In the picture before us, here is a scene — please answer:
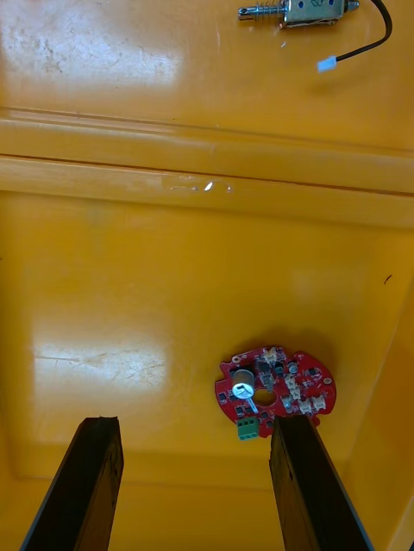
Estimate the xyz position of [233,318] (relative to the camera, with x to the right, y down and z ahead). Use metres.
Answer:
(0.025, 0.037, 0.248)

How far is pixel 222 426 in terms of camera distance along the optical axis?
286mm

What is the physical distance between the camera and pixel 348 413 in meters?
0.282

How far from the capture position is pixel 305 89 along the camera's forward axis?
7.67 inches

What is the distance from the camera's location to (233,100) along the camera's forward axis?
197mm

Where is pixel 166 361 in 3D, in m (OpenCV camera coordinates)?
(-0.025, 0.072, 0.261)

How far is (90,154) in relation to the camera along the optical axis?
146 millimetres

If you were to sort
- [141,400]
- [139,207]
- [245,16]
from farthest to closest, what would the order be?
[141,400] > [139,207] > [245,16]

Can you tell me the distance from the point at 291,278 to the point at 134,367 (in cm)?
13.7

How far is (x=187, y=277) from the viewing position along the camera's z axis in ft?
0.775

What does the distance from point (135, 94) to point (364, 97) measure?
134 millimetres

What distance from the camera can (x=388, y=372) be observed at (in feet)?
0.848

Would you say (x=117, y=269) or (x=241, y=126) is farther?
(x=117, y=269)

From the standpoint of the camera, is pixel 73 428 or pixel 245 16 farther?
pixel 73 428

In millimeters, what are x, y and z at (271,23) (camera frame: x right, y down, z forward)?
(40, -133, 183)

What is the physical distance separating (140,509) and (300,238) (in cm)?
27.0

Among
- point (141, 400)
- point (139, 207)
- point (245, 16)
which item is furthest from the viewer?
point (141, 400)

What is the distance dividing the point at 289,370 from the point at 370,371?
7.2 centimetres

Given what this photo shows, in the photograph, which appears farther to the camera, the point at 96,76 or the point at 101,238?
the point at 101,238

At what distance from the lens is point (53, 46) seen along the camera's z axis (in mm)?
186

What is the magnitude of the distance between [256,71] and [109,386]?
0.245 meters

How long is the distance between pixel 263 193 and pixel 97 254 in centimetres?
12.7

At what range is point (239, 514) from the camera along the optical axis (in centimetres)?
29.9
